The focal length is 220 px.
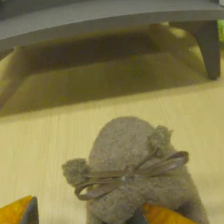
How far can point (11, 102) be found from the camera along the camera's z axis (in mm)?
338

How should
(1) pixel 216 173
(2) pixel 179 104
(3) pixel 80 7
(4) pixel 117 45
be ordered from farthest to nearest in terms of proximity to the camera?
1. (4) pixel 117 45
2. (2) pixel 179 104
3. (3) pixel 80 7
4. (1) pixel 216 173

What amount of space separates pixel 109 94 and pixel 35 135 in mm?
127

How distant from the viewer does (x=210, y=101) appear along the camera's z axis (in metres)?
0.289

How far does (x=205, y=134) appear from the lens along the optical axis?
0.239 m

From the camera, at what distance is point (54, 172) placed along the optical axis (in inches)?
8.64

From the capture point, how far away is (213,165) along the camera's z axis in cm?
20.2

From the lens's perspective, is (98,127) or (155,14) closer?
(155,14)

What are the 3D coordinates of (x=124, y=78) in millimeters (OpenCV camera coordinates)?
(21, -61, 359)

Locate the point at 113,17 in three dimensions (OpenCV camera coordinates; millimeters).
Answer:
(5, -108, 205)

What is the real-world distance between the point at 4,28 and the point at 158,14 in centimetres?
17.3

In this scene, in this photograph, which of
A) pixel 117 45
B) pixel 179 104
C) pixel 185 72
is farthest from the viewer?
pixel 117 45

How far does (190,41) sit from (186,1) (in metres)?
0.235

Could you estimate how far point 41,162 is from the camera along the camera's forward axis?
0.762 ft

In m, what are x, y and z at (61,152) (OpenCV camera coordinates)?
(-0.057, 0.052, 0.244)

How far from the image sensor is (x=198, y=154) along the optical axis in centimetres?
21.7

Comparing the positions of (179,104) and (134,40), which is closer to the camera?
(179,104)

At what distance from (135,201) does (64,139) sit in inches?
5.82

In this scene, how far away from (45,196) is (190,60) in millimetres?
350

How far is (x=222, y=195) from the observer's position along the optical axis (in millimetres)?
172

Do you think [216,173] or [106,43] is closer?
[216,173]

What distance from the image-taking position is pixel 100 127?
0.891 ft

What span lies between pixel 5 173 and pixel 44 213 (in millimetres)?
78
